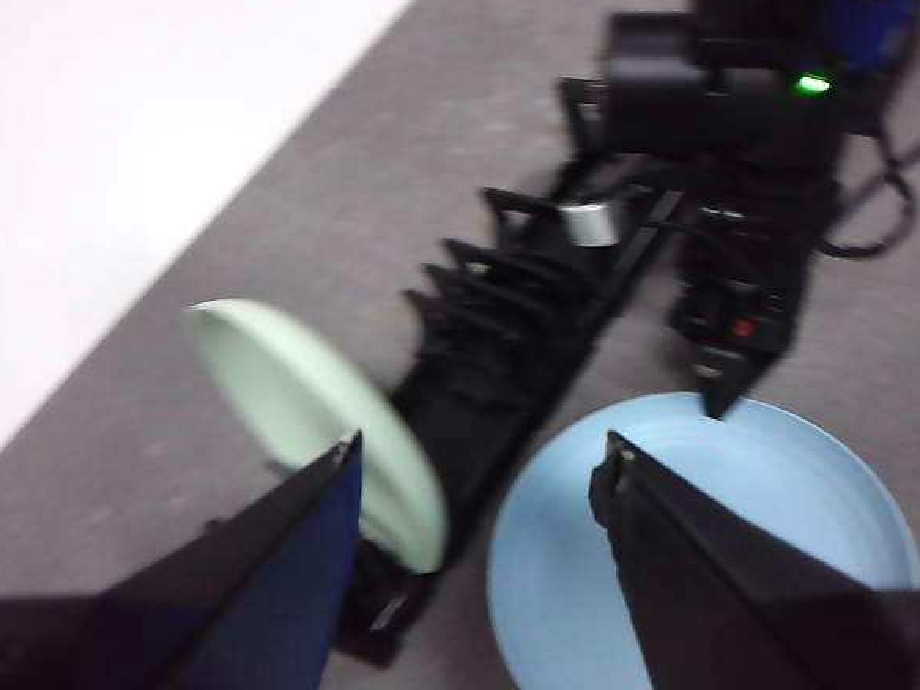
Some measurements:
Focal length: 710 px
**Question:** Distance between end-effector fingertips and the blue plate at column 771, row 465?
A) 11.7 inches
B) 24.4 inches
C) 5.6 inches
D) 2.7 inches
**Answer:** A) 11.7 inches

